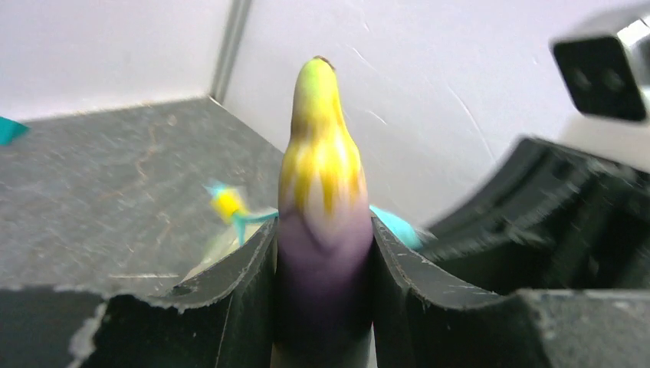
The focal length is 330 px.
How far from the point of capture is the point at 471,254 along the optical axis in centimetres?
13.8

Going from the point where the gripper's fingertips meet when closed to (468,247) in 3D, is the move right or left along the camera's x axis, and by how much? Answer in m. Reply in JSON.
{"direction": "right", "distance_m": 0.060}

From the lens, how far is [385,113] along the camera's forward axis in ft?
1.988

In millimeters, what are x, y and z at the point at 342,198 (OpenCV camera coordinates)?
(3, 4, 96)

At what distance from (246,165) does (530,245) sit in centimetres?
53.5

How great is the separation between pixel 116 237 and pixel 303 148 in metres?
0.397

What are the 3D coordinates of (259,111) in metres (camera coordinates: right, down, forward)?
(-0.159, -0.165, 0.745)

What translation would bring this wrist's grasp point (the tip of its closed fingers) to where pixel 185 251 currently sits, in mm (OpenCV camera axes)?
(-182, 67, 272)

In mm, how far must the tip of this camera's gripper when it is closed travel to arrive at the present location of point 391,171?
500

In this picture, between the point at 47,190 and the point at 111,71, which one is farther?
the point at 111,71

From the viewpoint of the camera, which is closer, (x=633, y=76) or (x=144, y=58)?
(x=633, y=76)

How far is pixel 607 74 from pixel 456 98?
428mm

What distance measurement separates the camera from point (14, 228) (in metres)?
0.354

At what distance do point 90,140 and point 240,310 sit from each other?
54.4cm

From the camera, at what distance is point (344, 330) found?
0.107m

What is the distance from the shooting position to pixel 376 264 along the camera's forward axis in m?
0.110

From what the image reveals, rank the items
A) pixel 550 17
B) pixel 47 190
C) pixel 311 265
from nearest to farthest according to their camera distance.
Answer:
pixel 311 265, pixel 47 190, pixel 550 17

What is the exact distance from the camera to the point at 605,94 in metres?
0.140

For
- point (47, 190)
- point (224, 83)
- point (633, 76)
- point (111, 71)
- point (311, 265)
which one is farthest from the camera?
point (224, 83)

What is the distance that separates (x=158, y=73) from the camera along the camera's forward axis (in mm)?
629

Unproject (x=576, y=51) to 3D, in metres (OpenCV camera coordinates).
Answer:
(0.107, -0.058, 0.142)

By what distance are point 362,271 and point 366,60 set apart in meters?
0.549

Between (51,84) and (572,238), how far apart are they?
25.67 inches

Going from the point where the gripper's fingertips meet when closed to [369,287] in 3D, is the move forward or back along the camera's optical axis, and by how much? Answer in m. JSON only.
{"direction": "back", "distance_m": 0.038}

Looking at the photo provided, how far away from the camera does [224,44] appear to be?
2.332 ft

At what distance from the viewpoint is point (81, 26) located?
1.575 feet
